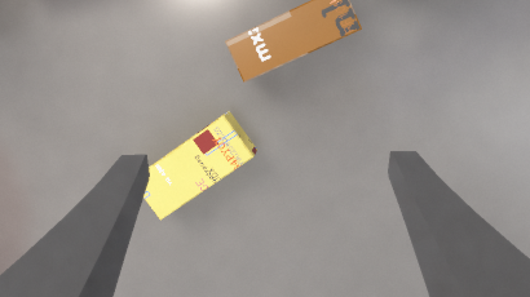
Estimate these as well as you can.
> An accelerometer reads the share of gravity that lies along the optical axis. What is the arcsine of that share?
75 degrees
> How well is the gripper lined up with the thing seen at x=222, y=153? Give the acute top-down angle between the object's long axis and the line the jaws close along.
35 degrees
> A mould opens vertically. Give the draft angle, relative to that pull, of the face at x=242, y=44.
90 degrees
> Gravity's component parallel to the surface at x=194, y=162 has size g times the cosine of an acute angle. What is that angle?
90 degrees
